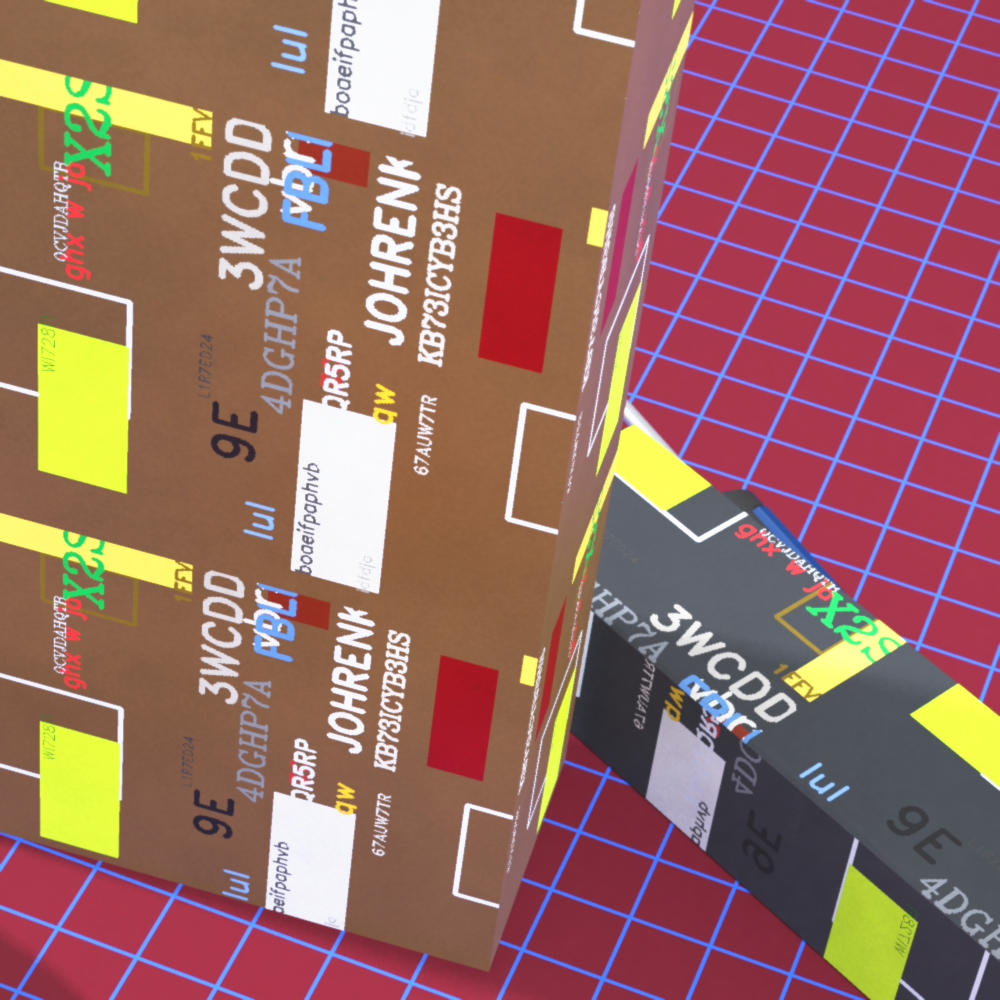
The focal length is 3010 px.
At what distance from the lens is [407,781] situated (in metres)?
0.531

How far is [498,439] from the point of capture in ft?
1.551

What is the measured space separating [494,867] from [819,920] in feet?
0.222

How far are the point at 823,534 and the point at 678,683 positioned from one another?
0.098 metres

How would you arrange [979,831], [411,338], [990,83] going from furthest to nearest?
[990,83] > [979,831] > [411,338]

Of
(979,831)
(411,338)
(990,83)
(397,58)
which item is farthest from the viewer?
(990,83)

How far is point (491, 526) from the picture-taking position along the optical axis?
48.5 centimetres

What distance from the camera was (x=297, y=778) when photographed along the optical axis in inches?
21.19

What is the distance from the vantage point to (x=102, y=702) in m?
0.539

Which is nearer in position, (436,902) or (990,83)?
(436,902)

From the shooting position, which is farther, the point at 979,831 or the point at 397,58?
the point at 979,831

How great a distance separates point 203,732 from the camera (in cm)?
53.7

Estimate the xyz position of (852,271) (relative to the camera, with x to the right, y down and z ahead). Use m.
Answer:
(0.085, -0.055, 0.727)

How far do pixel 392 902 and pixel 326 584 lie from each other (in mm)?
78

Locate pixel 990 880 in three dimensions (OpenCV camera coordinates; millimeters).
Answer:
(88, 68, 541)

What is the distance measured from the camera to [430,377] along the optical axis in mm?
468

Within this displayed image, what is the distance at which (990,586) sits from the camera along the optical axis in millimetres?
650

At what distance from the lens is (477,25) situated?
424 millimetres

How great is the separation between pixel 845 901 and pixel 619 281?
0.468 feet

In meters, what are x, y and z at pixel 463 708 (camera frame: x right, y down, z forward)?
(-0.006, 0.036, 0.515)

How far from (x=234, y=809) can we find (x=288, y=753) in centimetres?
2.1

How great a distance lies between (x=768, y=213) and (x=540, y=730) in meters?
0.239
